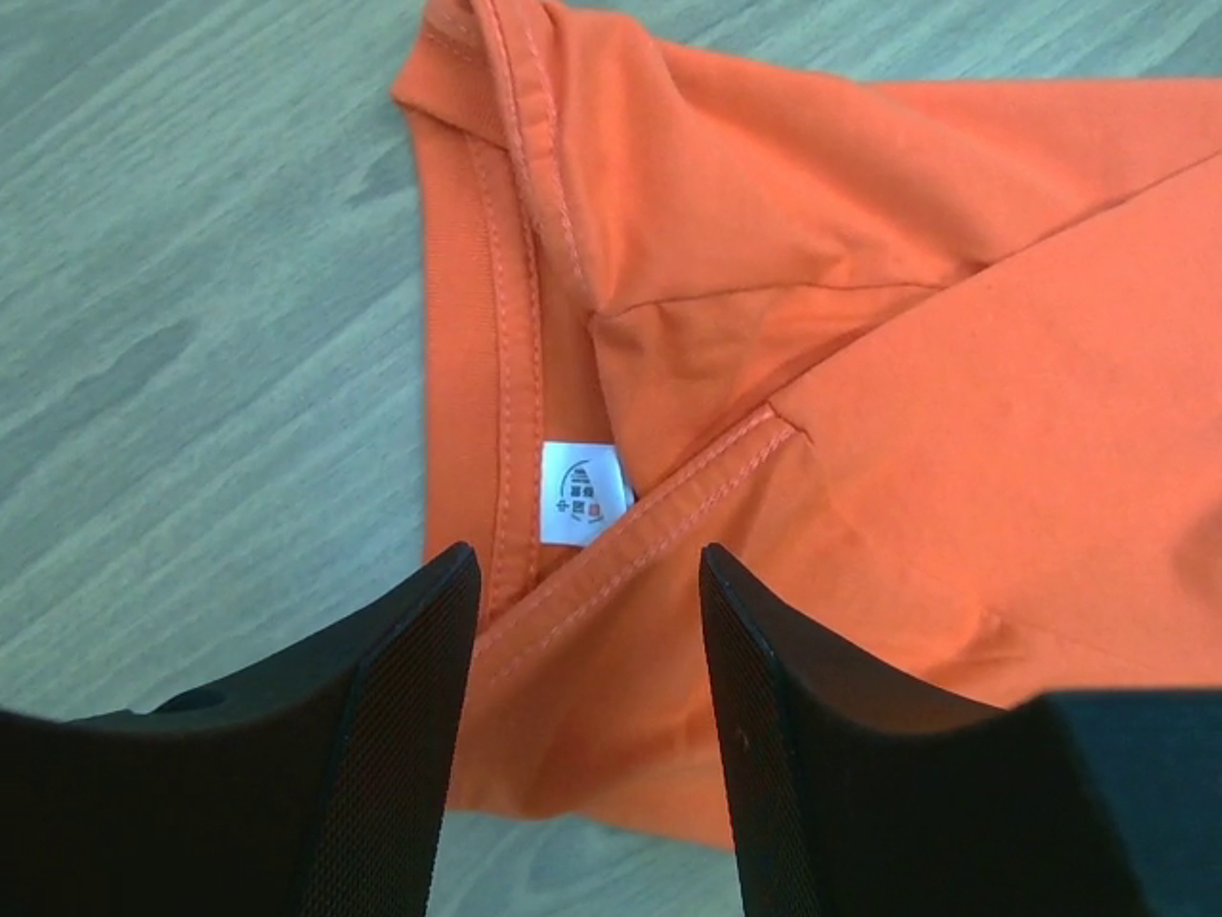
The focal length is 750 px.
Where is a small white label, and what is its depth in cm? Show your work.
Position in the image: (583, 495)
Edges: (541, 493), (631, 493)
Span in pixels = 631 - 541 = 90 px
Actual span ~ 2.2 cm
Distance = focal length * actual span / span in pixels = 750 * 2.2 / 90 = 18.3 cm
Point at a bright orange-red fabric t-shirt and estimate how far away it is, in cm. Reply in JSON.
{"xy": [888, 335], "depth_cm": 17.7}
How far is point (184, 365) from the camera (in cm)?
18.2
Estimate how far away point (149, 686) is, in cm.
18.1
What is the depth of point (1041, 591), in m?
0.18
